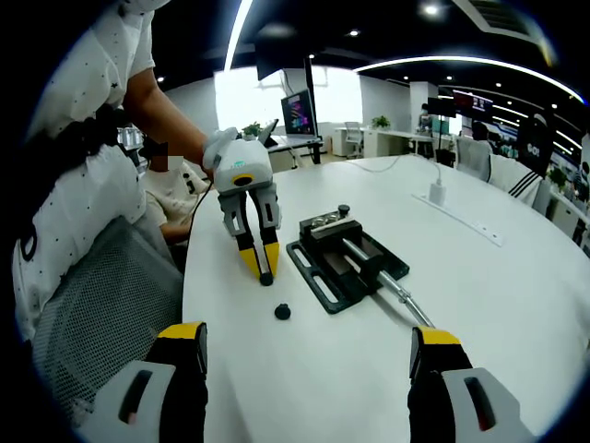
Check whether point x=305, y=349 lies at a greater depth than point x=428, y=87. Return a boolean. false
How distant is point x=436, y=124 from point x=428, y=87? 214.5 cm
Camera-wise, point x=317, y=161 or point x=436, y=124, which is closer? point x=317, y=161
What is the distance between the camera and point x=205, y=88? 290.6 cm
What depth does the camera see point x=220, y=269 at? 29.4 cm
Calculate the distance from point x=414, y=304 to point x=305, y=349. 12.4 cm
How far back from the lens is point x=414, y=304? 17.4 cm
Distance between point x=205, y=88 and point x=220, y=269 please 454.3 cm
